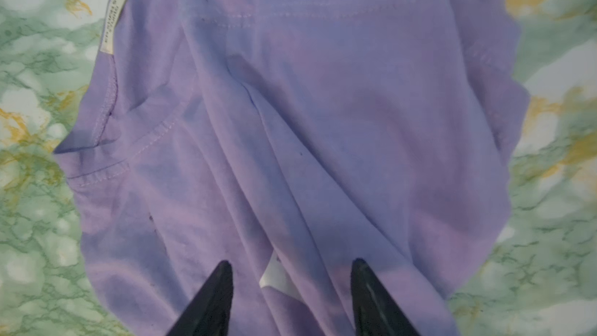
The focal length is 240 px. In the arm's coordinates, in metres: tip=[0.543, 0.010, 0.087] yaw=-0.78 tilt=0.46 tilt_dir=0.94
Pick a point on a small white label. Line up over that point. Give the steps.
Small white label: at (112, 20)
Going straight down, the gripper lands at: (288, 258)
Error right in the picture ≈ -0.120 m
Error up in the picture ≈ 0.120 m
Picture right, in the arm's axes = (cos(yaw), sin(yaw)) = (cos(-0.78), sin(-0.78)) = (0.711, -0.703)
Picture up, in the arm's axes = (-sin(yaw), cos(yaw)) = (0.703, 0.711)
Move = error right × picture right + error up × picture up = -0.120 × (0.711, -0.703) + 0.120 × (0.703, 0.711) = (-0.001, 0.170) m
Target = tip + move = (0.543, 0.010) + (-0.001, 0.170) = (0.542, 0.180) m
Distance to move = √((-0.001)² + 0.170²) = 0.170 m
Lined up already (within 0.02 m)? 0.170 ≥ 0.02, so no
